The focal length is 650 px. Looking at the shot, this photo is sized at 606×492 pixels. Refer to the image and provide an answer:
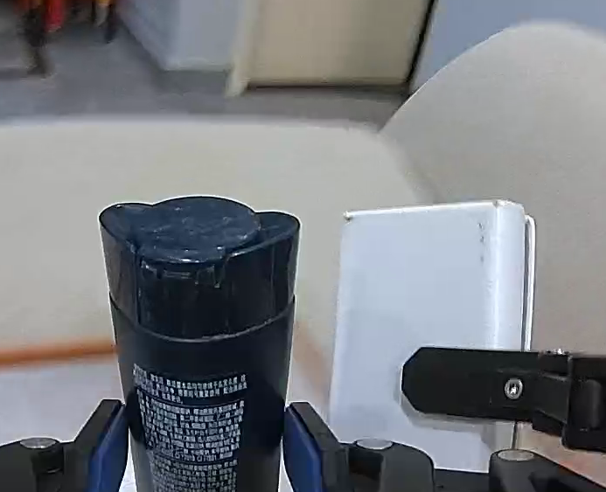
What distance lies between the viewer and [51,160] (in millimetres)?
471

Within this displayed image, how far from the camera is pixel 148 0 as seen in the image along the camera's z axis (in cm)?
188.2

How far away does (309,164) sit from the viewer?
0.568 metres

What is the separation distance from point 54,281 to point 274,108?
5.023ft

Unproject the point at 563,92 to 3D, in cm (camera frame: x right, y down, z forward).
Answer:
(22.1, -12.8, 50.6)

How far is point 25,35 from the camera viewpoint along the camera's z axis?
2009 millimetres

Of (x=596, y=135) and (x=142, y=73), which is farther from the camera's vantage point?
(x=142, y=73)

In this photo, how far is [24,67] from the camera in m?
1.793

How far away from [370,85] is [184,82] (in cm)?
67.1

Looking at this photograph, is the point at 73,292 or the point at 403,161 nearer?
the point at 73,292

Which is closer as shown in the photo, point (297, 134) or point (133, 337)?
point (133, 337)

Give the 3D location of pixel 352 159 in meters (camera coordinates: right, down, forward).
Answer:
(0.046, -0.079, 0.595)

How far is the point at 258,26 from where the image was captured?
6.018ft

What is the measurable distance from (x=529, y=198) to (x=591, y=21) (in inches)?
11.95

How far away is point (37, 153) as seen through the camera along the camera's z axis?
1.548 feet

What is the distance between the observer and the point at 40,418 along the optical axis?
0.324 m

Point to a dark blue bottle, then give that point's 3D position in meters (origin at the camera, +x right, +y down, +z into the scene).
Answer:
[201,377], at (-0.018, 0.023, 0.113)

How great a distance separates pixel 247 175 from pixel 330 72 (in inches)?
63.75
